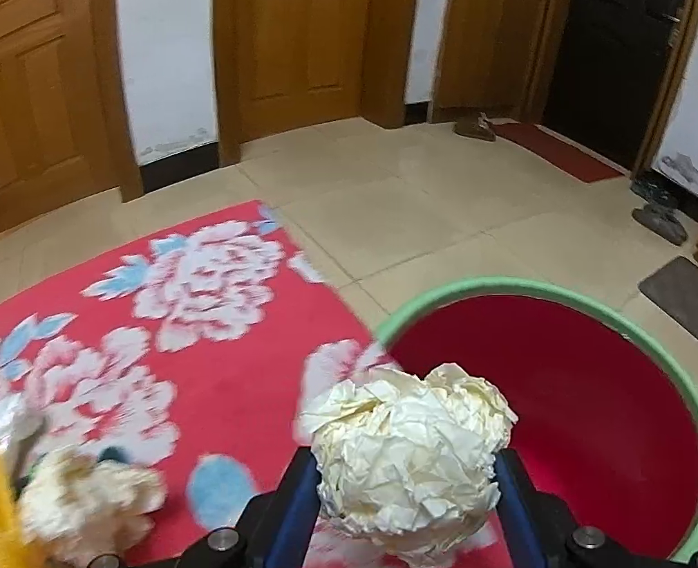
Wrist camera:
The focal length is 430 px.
The depth of point (379, 171) minus the depth of point (663, 515) comes out to 1.53 m.
The depth of point (568, 124) minus the depth of point (318, 151) comes out to 0.46 m.
The depth of point (312, 172) minus the depth of point (604, 239) comes out to 0.31 m.
From point (604, 239) to point (318, 151) it is 1.26 m.
Looking through the camera, point (347, 416) is about 0.11 m away.
distance from point (379, 171) to point (663, 515) is roughly 1.65 m
The real-world distance between point (347, 416) and point (568, 124) is approximately 2.83 m.
